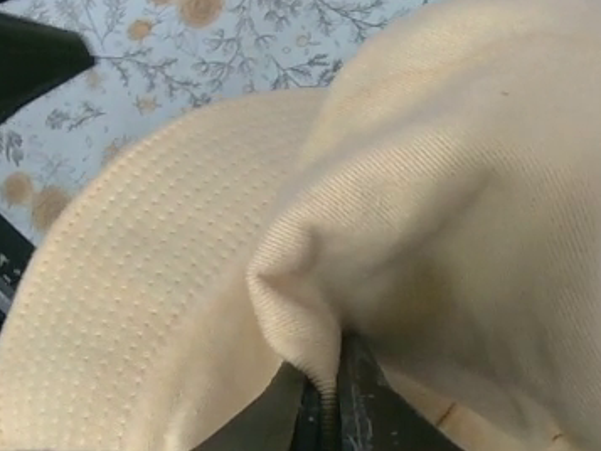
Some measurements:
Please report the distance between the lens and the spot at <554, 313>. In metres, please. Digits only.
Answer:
0.131
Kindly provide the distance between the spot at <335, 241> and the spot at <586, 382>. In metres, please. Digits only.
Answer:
0.062
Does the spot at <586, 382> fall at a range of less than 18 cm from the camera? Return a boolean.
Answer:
true
